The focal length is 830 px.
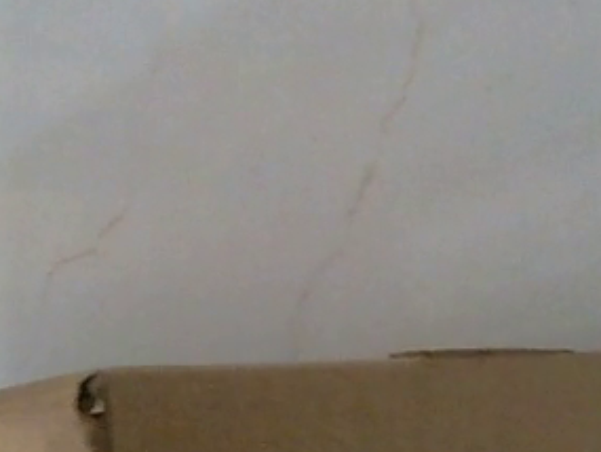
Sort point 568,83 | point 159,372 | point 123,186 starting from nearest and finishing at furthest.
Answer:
point 159,372
point 568,83
point 123,186

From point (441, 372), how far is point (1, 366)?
0.34 meters

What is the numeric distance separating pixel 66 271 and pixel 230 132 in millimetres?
121

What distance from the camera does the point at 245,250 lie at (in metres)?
0.29

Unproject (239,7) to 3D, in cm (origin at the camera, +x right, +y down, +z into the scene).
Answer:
(-2.1, -7.4, 29.6)

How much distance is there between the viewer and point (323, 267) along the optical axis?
10.46 inches

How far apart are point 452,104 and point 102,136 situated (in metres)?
0.17

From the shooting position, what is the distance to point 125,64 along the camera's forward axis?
34.2 centimetres

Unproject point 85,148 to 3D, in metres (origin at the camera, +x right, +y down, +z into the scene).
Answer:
(-0.093, -0.033, 0.361)

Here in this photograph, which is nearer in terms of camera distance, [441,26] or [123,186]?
[441,26]

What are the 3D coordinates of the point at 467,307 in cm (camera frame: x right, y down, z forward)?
(4.6, 2.3, 22.9)

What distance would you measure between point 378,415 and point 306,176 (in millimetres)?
170

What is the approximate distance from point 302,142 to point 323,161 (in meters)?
0.01

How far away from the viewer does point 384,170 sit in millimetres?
251

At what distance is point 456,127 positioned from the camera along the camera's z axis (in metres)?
0.23

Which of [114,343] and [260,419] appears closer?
[260,419]

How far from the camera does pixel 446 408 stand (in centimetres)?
11.7

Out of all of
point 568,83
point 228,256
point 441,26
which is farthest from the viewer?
point 228,256

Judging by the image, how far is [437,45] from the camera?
24.0 cm

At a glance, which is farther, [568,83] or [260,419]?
[568,83]

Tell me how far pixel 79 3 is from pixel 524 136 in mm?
223

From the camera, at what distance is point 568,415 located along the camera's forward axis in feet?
0.46

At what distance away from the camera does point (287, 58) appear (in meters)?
0.28
